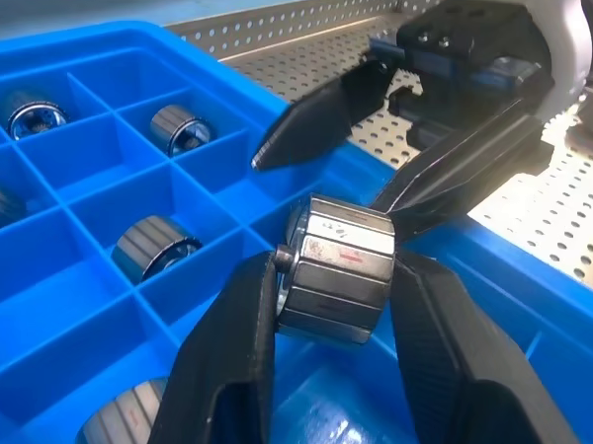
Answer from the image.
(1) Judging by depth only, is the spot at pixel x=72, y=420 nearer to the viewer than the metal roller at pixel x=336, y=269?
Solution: no
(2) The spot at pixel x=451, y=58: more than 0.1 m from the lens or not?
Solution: yes
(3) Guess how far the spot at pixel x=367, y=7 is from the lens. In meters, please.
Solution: 0.548 m
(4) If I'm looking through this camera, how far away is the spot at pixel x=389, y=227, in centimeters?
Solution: 9.7 cm
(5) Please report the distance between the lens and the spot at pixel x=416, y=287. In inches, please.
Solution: 3.1 in
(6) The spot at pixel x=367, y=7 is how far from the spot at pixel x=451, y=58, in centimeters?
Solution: 47.8 cm
